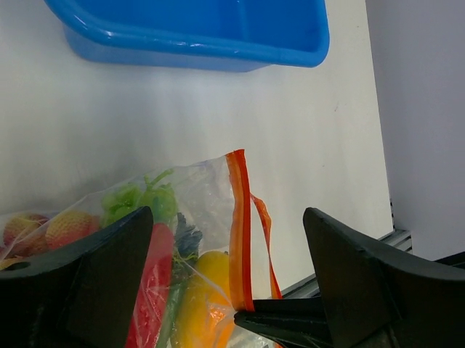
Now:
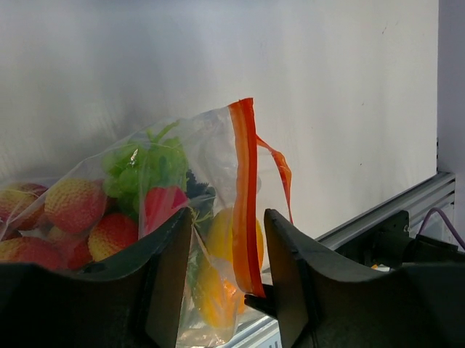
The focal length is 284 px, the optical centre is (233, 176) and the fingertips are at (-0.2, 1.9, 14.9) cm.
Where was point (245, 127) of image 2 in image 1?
[239, 171]
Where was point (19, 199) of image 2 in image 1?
[25, 226]
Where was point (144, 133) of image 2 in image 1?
[142, 177]
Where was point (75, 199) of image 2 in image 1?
[74, 228]
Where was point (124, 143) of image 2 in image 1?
[125, 184]
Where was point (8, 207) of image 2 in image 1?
[14, 232]
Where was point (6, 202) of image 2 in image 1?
[13, 228]
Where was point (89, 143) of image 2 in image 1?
[93, 183]
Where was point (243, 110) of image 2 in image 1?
[236, 159]
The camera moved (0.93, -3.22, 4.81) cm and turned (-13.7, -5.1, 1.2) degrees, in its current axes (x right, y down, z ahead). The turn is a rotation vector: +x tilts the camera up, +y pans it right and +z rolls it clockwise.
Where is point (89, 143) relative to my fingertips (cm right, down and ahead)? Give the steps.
Match in image 1: (93, 183)
Lens distortion: small
Without the rotation = (93, 183) rotated by (13.7, 5.1, -1.2) degrees = (120, 118)
Parallax in x = 120 - 89 = 31 px
Pixels from centre = 120 - 233 = -113 px
Depth = (focal length × move right - pixels from centre × move ahead) / parallax = (284 × 0.93 - (-113) × 4.81) / 31 = (264.12 - (-543.53)) / 31 = 807.65 / 31 = 26.1 cm
Right of the camera = (x - centre x) × depth / focal length = (89 - 233) × 26.1 / 284 = -13.2 cm
Down from the camera = (y - centre y) × depth / focal length = (143 - 176) × 26.1 / 284 = -3.0 cm
From the fingertips = (right, down, depth) - fingertips = (-13.2, -3.0, 26.1) - (-0.2, 1.9, 14.9) = (-13.0, -4.9, 11.2) cm
Between the fingers? no
